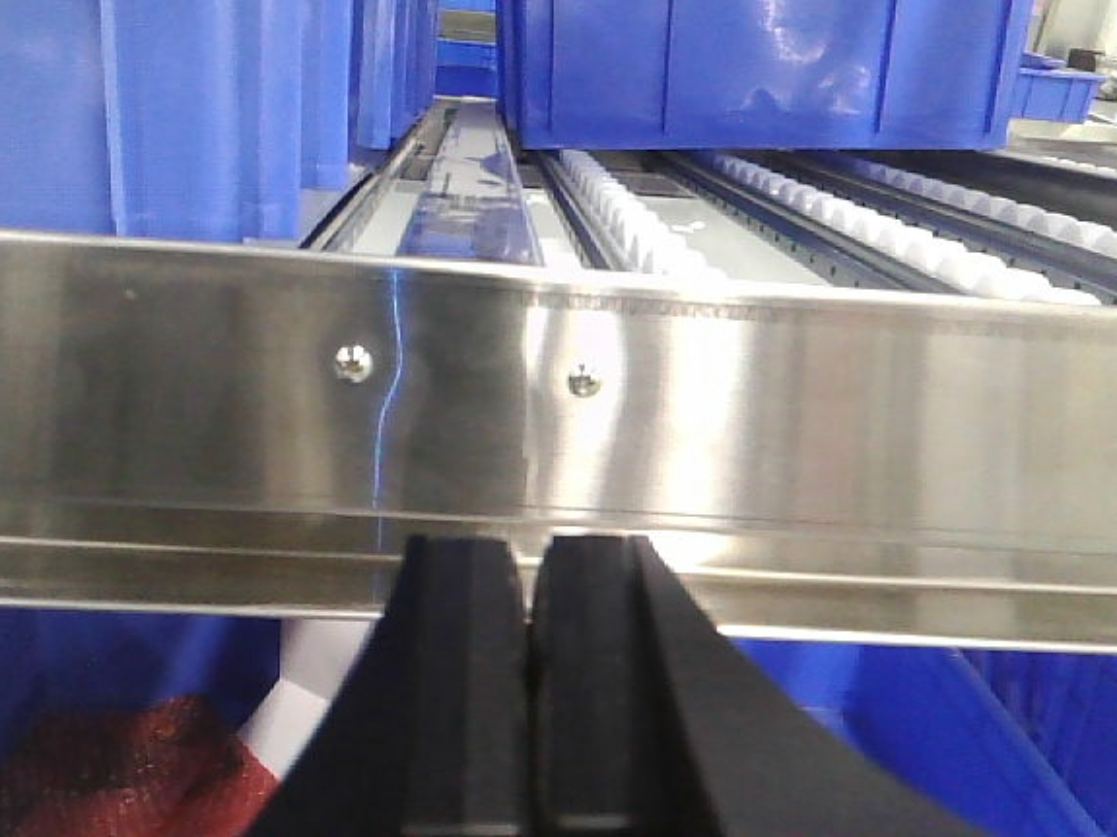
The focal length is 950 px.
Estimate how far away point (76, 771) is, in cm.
79.6
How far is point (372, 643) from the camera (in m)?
0.087
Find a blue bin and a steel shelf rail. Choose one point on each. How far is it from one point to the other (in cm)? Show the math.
Blue bin: pixel (778, 41), depth ≈ 85.5 cm
Steel shelf rail: pixel (523, 414), depth ≈ 24.3 cm
Difference in the image plane ≈ 36.5 cm
Depth difference = 85.5 − 24.3 = 61.2 cm
Straight-line distance = √(difference in the image plane² + depth difference²) = √(36.5² + 61.2²) = 71.3 cm
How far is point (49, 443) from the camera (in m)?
0.236
